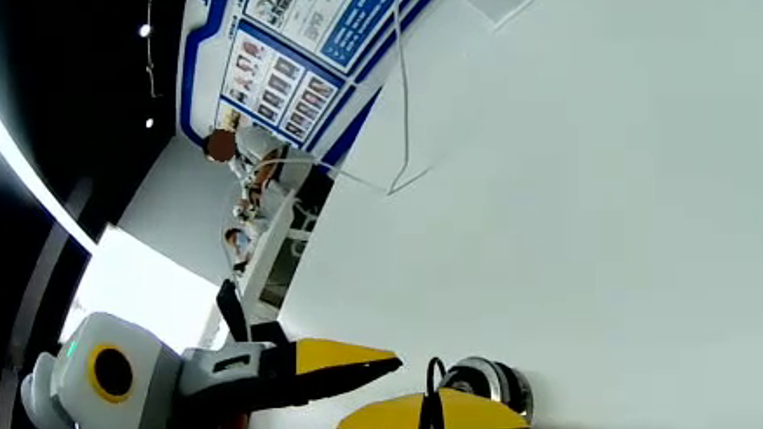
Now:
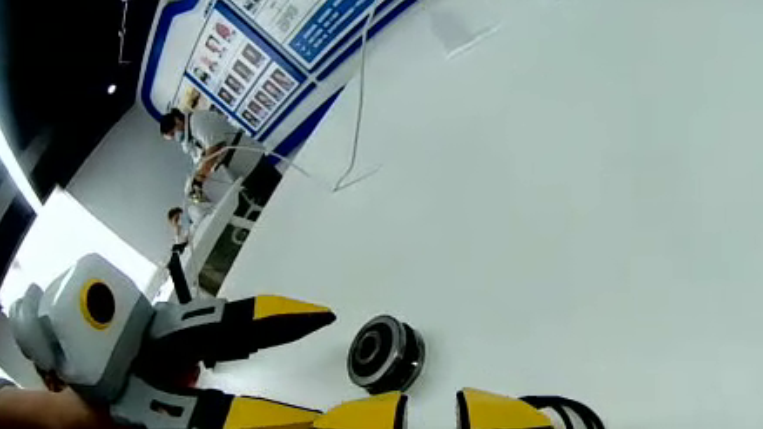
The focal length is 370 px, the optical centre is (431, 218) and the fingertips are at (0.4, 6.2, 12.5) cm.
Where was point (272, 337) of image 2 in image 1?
[324, 388]
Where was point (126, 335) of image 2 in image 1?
[151, 400]
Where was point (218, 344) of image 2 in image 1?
[260, 398]
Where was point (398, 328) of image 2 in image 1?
[494, 374]
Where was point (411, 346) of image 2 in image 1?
[517, 395]
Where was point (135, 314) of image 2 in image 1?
[157, 375]
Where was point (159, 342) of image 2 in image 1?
[192, 399]
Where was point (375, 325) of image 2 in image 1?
[461, 370]
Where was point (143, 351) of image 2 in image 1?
[176, 411]
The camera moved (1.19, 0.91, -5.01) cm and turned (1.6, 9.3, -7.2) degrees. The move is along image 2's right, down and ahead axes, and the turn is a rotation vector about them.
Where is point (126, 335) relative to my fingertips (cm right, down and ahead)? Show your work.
Same point in image 1: (151, 400)
Lens distortion: large, but it has little effect on this depth
Corrected for the turn = (151, 400) rotated by (-1.6, -9.3, 7.2) degrees = (10, 397)
Disparity in x = 10 - 126 = -116 px
Pixels from centre = 10 - 431 = -421 px
Depth = (focal length * move right - pixels from centre * move ahead) / disparity = (370 * 1.19 - (-421) * (-5.01)) / (-116) = (440.3 - 2109.21) / (-116) = -1668.91 / (-116) = 14.4 cm
Right of the camera ~ -16.8 cm
Down from the camera ~ 6.4 cm
From the fingertips = (right, down, depth) - fingertips = (-16.8, 6.4, 14.4) - (0.4, 6.2, 12.5) = (-17.2, 0.2, 1.9) cm
Between the fingers? no
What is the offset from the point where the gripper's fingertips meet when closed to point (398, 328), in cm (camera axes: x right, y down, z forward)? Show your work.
Same point in image 1: (494, 374)
Lens distortion: too large to triangulate
Depth ~ 17.8 cm
Right of the camera ~ -1.7 cm
Down from the camera ~ 5.5 cm
From the fingertips = (right, down, depth) - fingertips = (-1.7, 5.5, 17.8) - (0.4, 6.2, 12.5) = (-2.1, -0.7, 5.3) cm
Between the fingers? no
